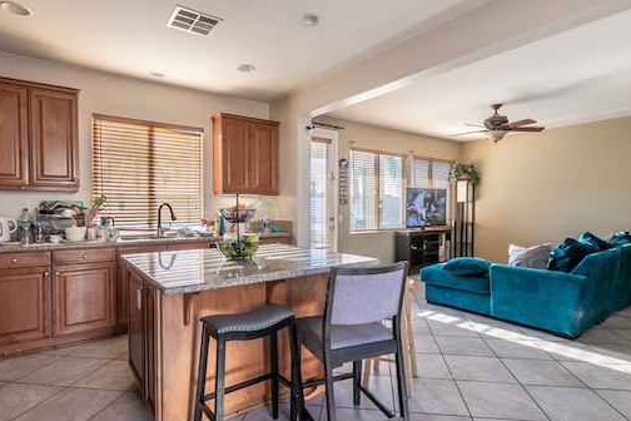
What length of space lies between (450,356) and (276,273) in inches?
79.0

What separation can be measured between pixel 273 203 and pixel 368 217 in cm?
214

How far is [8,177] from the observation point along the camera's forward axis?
3.36m

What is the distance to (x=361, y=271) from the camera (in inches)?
64.8

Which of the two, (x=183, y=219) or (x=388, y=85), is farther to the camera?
(x=183, y=219)

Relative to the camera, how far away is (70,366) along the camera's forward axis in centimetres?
294

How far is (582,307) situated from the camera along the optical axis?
11.0 ft

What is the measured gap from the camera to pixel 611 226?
5.84 metres

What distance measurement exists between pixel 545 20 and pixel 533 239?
5682mm

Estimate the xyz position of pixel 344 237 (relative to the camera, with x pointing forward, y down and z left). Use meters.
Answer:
(6.10, 0.47, -0.52)

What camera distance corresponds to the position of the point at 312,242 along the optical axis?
577 centimetres

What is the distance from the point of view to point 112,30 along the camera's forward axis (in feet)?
10.0

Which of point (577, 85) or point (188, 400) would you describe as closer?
point (188, 400)

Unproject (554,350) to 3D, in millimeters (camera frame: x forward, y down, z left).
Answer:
(3186, 1297, -2215)

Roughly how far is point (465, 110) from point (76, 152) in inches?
205

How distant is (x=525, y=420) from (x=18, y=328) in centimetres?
403

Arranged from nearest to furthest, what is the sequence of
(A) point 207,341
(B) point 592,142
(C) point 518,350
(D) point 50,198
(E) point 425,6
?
(A) point 207,341, (E) point 425,6, (C) point 518,350, (D) point 50,198, (B) point 592,142

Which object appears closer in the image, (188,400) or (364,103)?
(188,400)

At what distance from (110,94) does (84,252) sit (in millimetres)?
1833

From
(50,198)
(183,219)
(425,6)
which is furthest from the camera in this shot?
(183,219)

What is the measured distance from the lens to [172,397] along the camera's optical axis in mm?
1981

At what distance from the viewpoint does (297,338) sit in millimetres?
2000

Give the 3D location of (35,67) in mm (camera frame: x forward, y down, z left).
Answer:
(3690, -1445, 2822)
